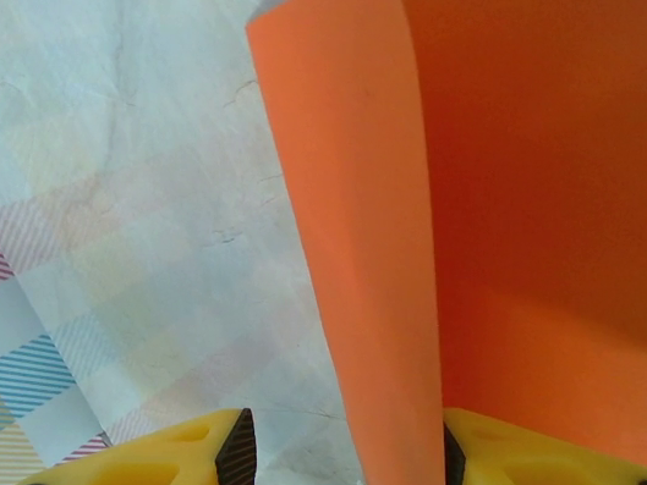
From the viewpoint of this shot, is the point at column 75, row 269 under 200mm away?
No.

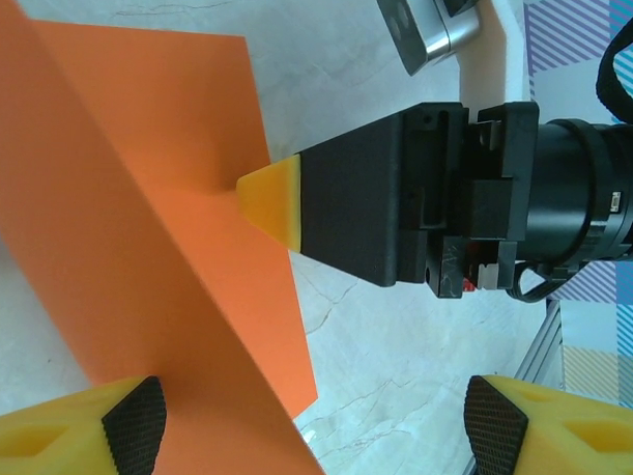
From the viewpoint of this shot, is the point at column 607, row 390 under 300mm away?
No.

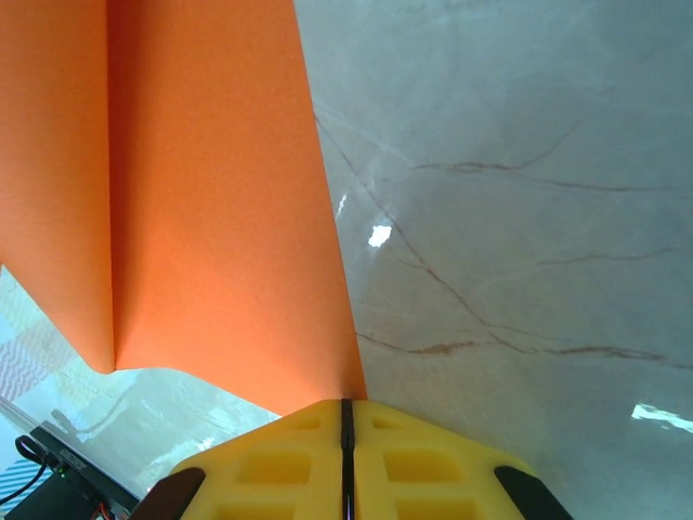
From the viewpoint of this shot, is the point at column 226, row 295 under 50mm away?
No.

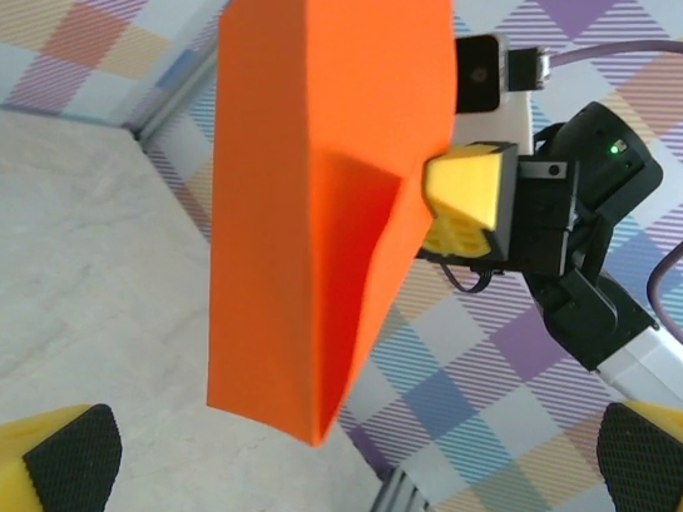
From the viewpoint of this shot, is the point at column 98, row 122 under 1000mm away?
Yes.

